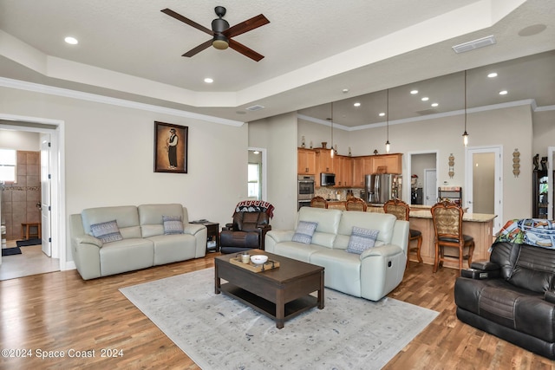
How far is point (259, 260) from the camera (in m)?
3.310
